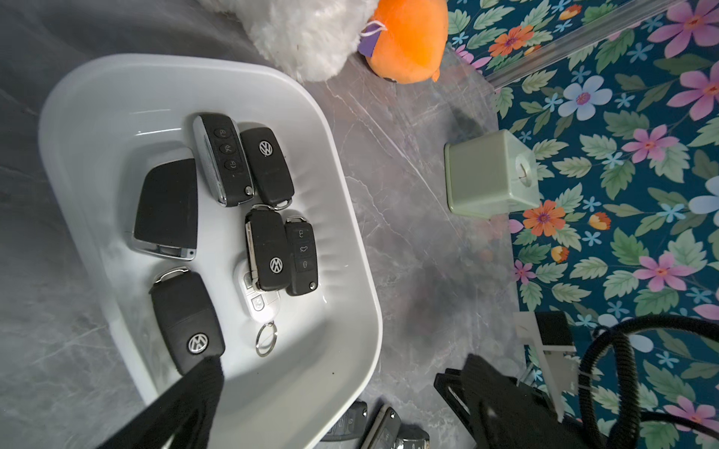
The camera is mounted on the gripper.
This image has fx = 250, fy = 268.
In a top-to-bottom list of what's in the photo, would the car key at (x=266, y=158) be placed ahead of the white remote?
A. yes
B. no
A.
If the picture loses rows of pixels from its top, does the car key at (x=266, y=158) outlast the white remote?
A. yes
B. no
B.
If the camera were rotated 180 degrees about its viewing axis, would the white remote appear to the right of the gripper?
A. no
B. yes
B.
